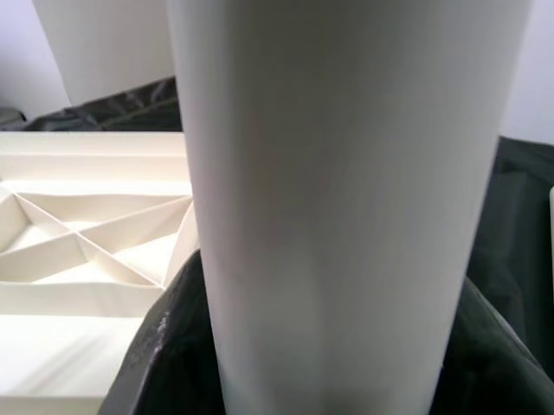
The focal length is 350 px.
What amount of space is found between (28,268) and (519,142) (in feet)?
1.53

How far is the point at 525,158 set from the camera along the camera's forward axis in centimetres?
36.5

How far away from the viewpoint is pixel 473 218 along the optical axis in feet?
0.19

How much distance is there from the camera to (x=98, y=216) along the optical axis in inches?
11.39

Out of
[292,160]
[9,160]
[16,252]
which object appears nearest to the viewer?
[292,160]

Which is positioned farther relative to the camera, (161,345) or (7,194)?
(7,194)

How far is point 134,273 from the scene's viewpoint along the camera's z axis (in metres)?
0.23

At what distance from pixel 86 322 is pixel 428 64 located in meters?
0.24

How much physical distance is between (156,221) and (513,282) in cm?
25.7

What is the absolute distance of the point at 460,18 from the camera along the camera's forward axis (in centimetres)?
4.0

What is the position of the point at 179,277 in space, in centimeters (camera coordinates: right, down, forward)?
(-2.0, 1.5, 7.0)

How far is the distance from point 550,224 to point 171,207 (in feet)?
1.01

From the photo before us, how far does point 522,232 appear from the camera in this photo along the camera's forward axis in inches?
10.72

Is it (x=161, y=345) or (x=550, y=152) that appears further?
(x=550, y=152)

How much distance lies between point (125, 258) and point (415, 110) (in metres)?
0.25

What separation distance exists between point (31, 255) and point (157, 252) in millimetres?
81

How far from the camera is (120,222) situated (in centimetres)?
26.5

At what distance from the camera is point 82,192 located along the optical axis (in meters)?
0.32

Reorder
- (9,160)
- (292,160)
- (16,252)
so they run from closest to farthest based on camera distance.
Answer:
(292,160) < (16,252) < (9,160)

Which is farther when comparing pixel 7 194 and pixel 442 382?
pixel 7 194

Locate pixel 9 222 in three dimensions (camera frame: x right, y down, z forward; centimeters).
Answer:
(-20.6, 1.6, 26.5)

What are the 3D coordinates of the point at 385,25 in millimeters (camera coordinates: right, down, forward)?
(12, -20, 39)

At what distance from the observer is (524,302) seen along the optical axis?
212 millimetres
